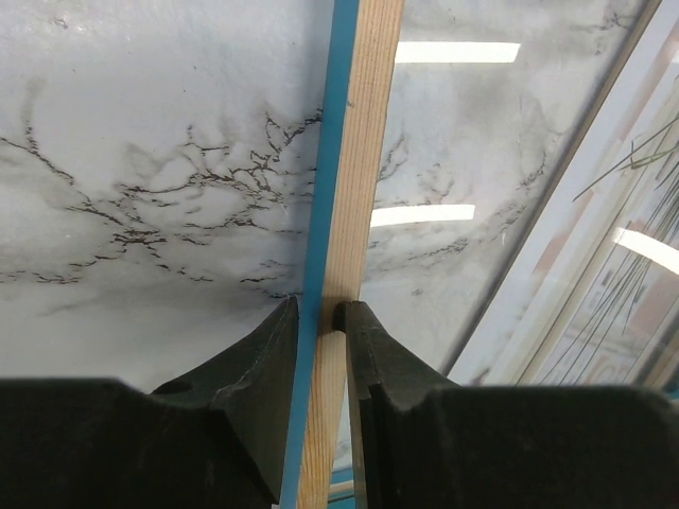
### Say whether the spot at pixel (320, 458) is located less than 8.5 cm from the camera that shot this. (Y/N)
N.

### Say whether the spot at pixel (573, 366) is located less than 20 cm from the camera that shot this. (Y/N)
N.

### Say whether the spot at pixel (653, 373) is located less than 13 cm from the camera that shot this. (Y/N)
N.

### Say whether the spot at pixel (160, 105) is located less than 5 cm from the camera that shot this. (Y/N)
N.

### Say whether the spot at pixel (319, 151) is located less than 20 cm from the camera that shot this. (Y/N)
Y.

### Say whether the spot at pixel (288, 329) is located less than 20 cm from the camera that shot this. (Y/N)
Y.

